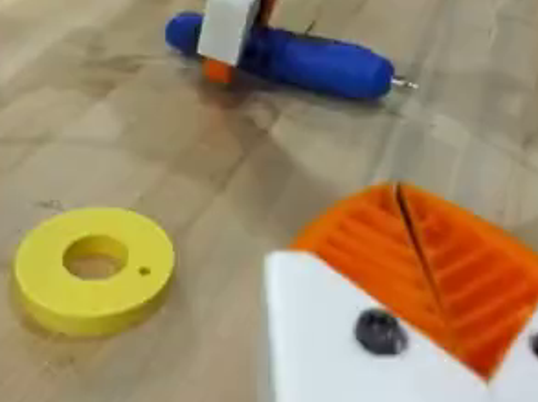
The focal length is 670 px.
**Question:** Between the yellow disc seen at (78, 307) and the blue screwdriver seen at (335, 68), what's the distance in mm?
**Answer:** 305 mm

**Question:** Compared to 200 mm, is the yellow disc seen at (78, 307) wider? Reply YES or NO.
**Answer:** NO

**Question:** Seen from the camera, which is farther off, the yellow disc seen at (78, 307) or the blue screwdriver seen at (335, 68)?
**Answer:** the blue screwdriver

